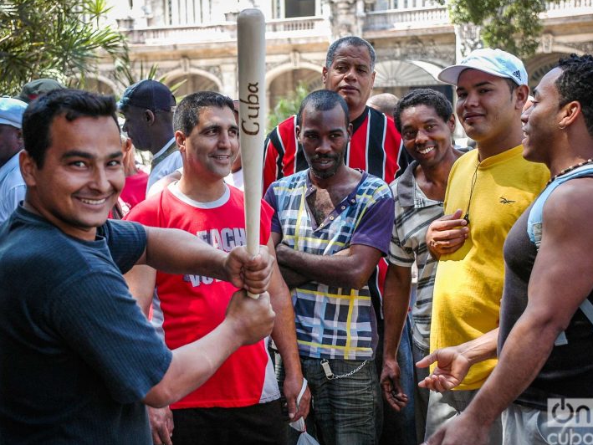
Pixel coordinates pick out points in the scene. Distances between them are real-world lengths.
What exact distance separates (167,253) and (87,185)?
46cm

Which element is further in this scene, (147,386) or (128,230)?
(128,230)

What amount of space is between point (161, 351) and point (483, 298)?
157 cm

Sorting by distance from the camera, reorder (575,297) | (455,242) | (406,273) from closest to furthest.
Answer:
(575,297) < (455,242) < (406,273)

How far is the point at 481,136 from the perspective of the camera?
11.1ft

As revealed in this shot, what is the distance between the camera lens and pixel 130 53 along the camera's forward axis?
28.6 metres

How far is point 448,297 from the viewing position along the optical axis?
3214 mm

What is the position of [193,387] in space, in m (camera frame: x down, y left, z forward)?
(0.44, 0.28, 2.12)

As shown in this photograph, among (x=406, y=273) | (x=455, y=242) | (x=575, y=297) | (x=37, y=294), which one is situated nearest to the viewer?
(x=37, y=294)

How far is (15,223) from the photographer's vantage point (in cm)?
206

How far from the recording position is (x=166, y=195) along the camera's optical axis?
11.3 feet

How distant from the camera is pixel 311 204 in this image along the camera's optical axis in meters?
3.88

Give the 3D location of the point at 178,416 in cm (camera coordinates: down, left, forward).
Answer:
(80, 48, 325)

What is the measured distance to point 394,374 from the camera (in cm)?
383

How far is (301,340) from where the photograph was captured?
373 cm

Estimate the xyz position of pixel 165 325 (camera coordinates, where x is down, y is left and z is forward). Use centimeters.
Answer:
(43, 55, 328)

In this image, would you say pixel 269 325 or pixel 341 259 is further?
pixel 341 259

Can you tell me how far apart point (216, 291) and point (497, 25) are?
1566 centimetres

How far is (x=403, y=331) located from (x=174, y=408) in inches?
52.6

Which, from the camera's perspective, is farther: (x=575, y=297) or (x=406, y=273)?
(x=406, y=273)

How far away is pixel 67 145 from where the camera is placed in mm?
2050

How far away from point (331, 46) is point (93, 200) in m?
2.98

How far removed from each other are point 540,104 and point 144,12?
94.6ft
